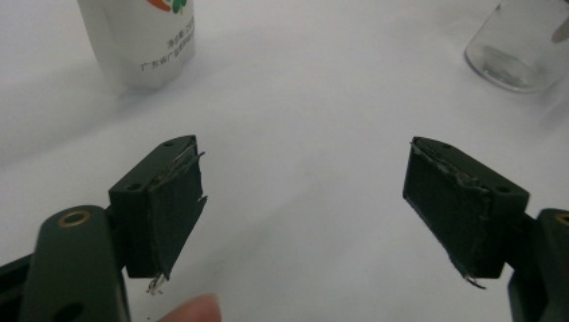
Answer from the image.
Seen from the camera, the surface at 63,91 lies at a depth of 18.1 cm.
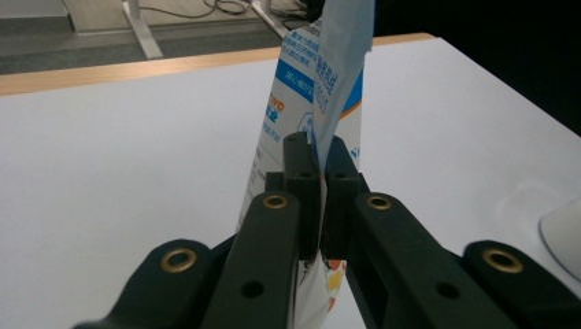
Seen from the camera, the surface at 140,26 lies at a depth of 146.7 cm.
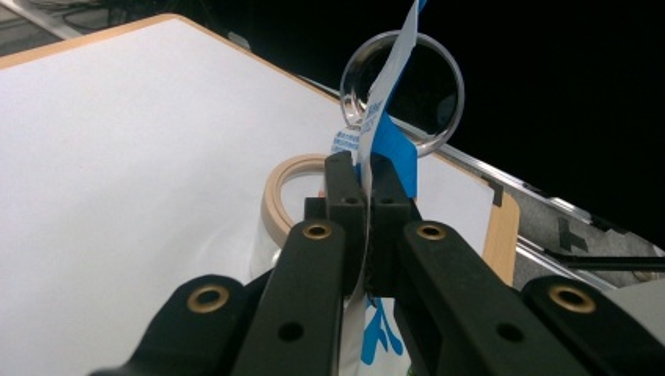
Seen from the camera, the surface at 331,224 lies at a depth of 8.1 cm.
